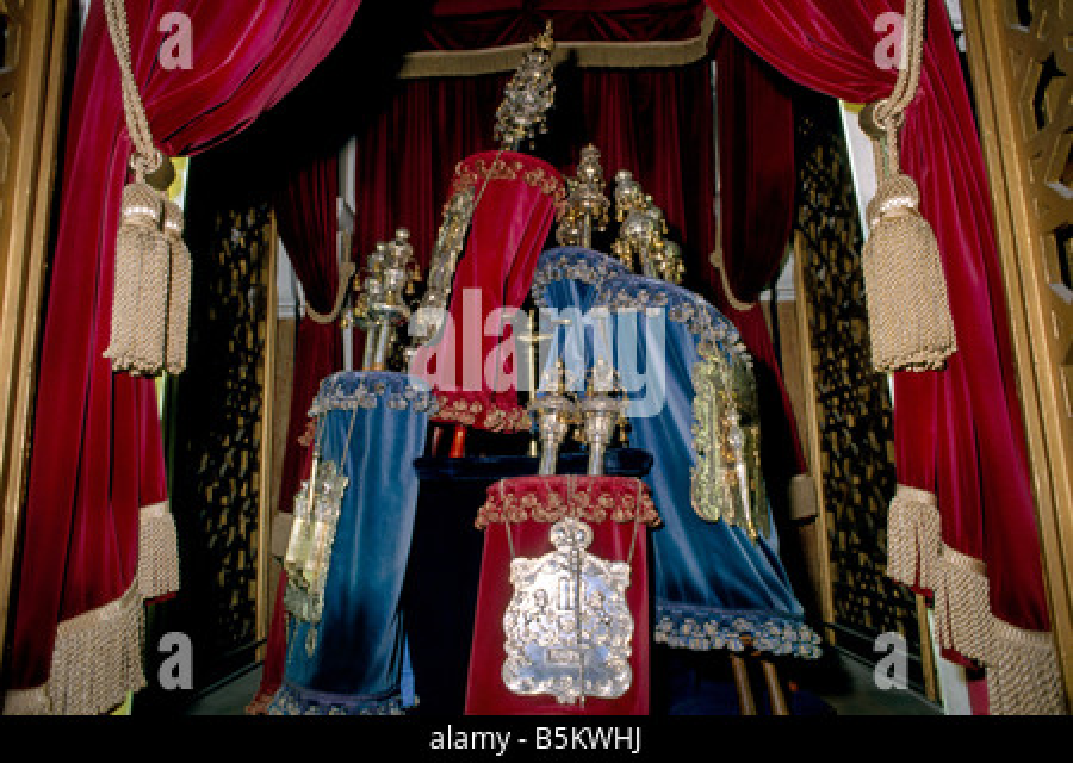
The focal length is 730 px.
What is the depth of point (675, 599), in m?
1.250
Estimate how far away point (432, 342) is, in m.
1.498
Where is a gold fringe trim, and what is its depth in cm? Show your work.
Pixel: (561, 53)
Opposite edges: (399, 70), (706, 46)
Span in pixels = √((706 - 399)² + (70 - 46)²) = 308 px
Physical span ≈ 98.6 cm
Distance from the camera = focal length · physical span / span in pixels = 730 · 98.6 / 308 = 233.7 cm
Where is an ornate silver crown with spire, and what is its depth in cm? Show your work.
Pixel: (528, 96)
Opposite edges: (511, 149), (549, 22)
Span in pixels = √((549 - 511)² + (149 - 22)²) = 133 px
Physical span ≈ 31.5 cm
Distance from the camera = focal length · physical span / span in pixels = 730 · 31.5 / 133 = 172.9 cm
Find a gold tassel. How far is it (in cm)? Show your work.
Pixel: (904, 284)
Opposite edges: (892, 177), (916, 370)
Span in pixels = √((916 - 892)² + (370 - 177)²) = 194 px
Physical span ≈ 27.4 cm
Distance from the camera = focal length · physical span / span in pixels = 730 · 27.4 / 194 = 103.1 cm
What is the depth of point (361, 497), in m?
1.328
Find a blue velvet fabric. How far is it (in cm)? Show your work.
Pixel: (695, 547)
Opposite edges: (637, 280), (742, 647)
Span in pixels = √((742 - 637)² + (647 - 280)²) = 382 px
Physical span ≈ 66.1 cm
Distance from the camera = focal length · physical span / span in pixels = 730 · 66.1 / 382 = 126.3 cm
